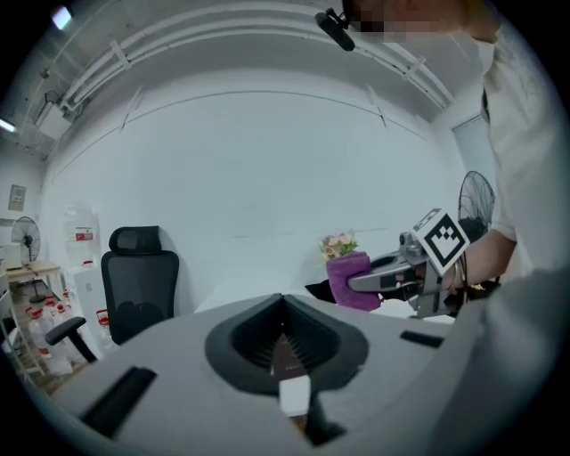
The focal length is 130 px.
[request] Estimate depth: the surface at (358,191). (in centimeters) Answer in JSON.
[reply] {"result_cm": 78.9}
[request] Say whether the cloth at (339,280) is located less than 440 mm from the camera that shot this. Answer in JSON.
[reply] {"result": true}
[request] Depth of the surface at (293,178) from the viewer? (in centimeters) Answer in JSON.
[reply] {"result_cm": 73.2}
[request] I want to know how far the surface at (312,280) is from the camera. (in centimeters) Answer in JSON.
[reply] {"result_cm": 73.6}
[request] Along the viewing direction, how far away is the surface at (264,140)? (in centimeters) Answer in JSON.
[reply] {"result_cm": 71.2}
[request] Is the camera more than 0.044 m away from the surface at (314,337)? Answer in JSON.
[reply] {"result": true}
